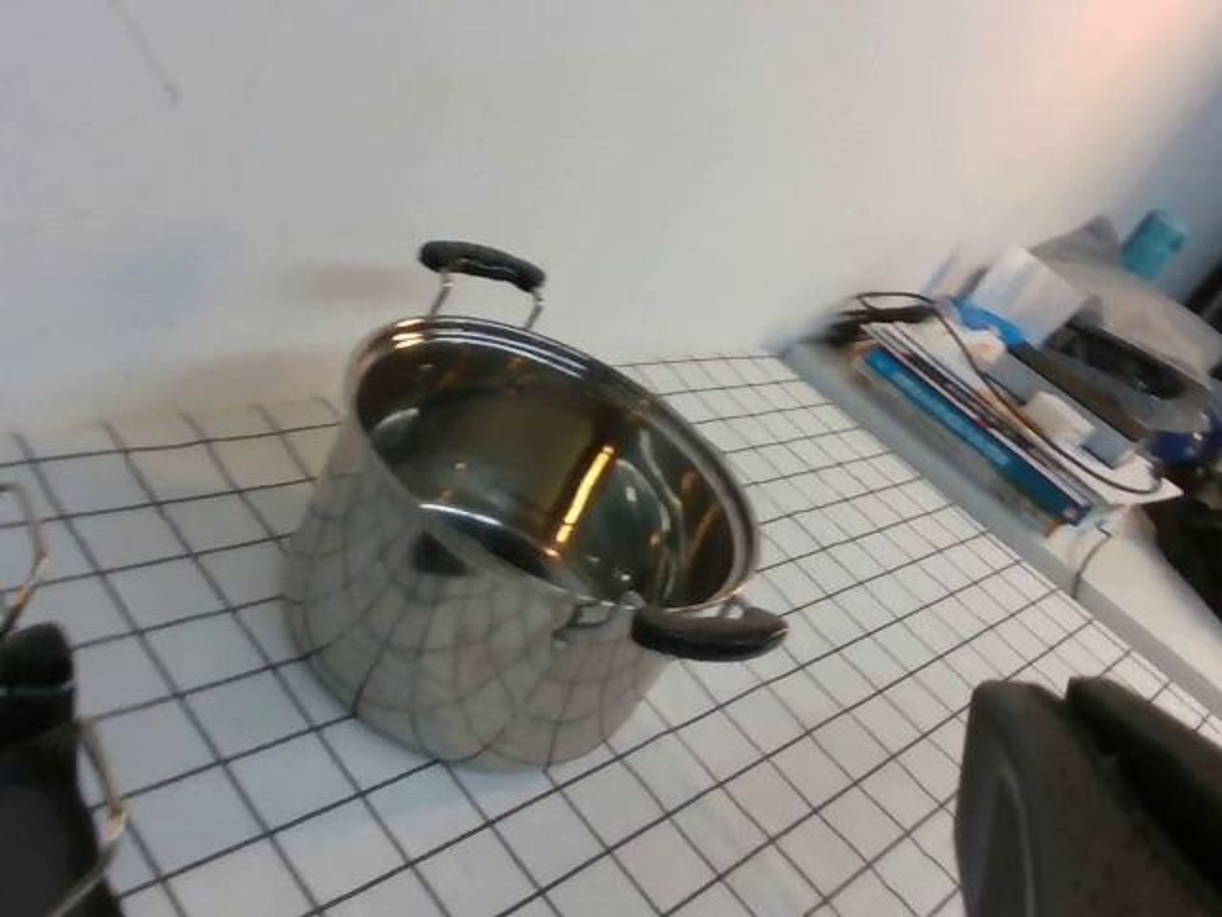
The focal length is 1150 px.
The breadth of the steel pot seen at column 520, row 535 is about 234 mm.
